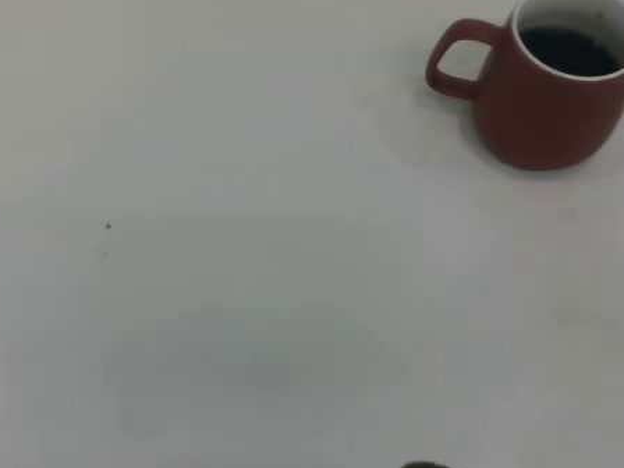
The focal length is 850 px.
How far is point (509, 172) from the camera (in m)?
0.55
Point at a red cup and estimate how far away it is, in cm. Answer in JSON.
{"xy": [543, 117], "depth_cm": 50.7}
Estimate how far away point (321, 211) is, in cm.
53.9
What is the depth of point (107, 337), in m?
0.50
